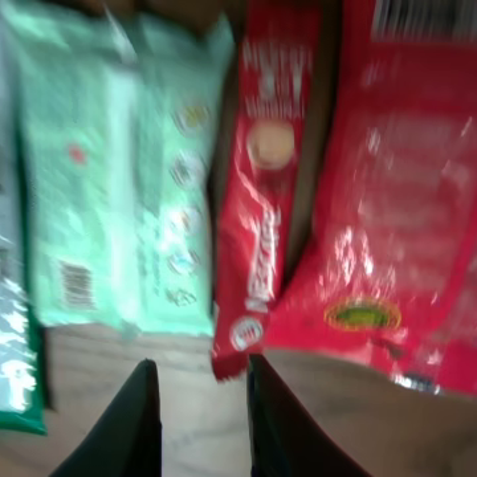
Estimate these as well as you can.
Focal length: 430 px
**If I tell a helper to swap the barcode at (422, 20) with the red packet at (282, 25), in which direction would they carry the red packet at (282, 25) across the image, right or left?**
Right

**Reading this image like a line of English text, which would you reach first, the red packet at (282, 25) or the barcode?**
The red packet

